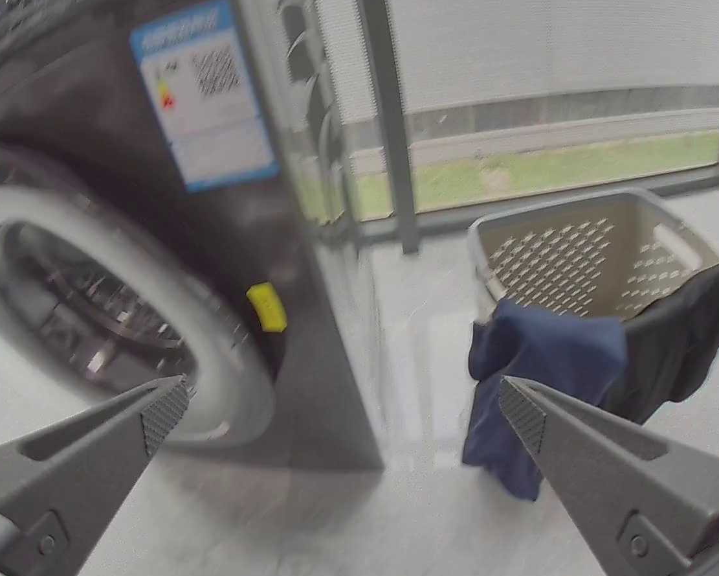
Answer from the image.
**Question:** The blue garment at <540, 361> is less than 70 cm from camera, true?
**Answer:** Yes

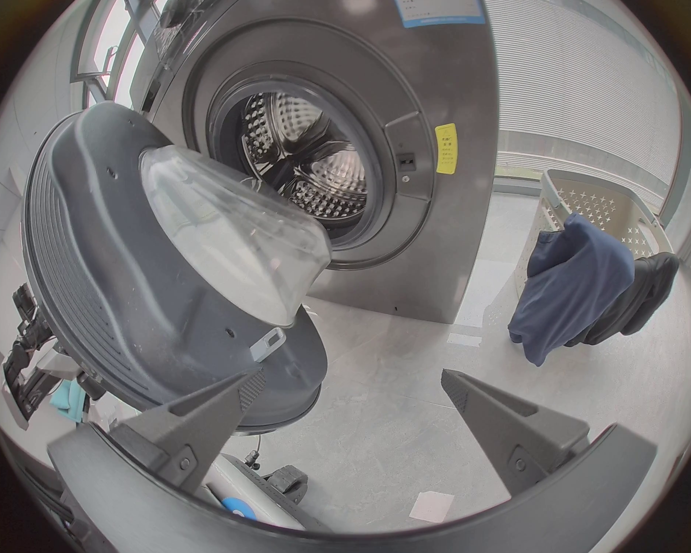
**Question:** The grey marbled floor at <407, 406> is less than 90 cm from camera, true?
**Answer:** Yes

